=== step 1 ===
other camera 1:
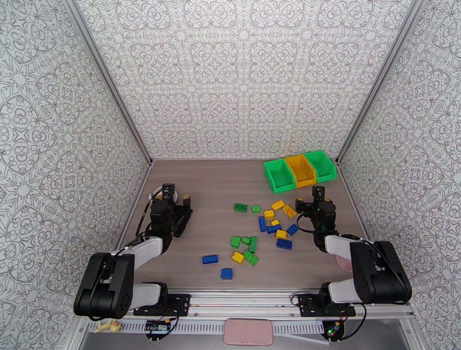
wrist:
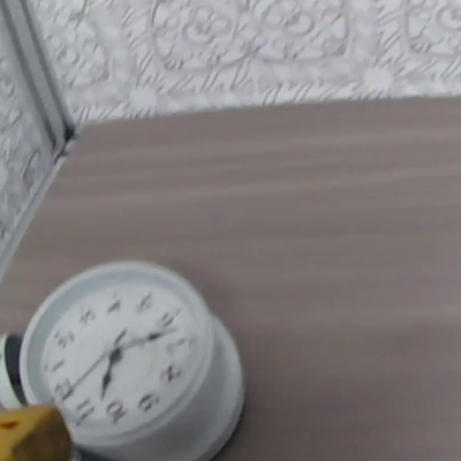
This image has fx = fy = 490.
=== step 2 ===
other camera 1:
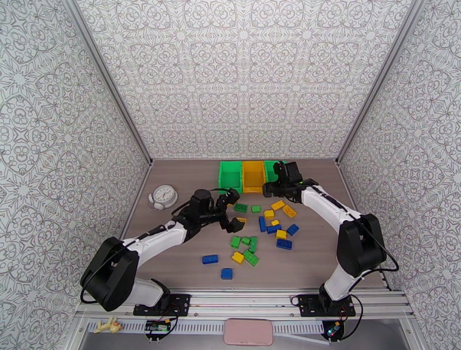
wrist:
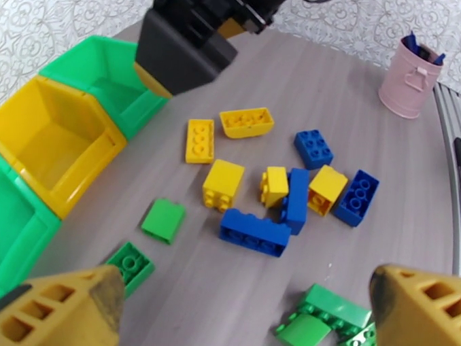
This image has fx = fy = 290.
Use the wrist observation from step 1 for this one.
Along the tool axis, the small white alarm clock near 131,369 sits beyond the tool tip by 10 centimetres.
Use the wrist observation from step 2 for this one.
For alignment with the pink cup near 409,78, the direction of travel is right.
